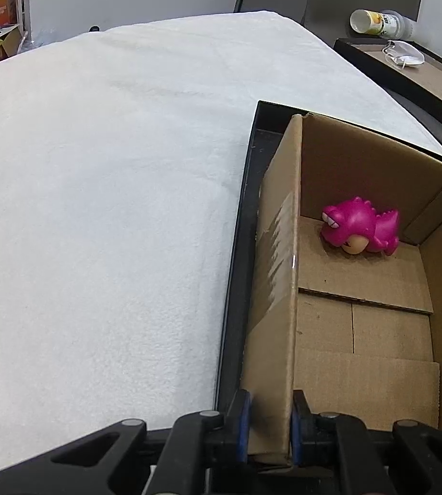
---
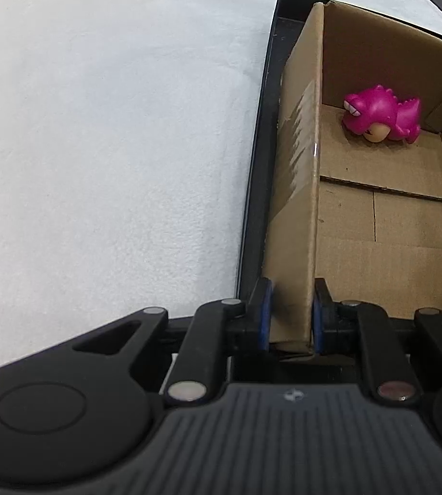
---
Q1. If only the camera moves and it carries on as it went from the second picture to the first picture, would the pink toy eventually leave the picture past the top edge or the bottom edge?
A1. the bottom edge

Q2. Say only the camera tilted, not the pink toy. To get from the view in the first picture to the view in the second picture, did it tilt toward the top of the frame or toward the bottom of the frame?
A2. toward the bottom of the frame

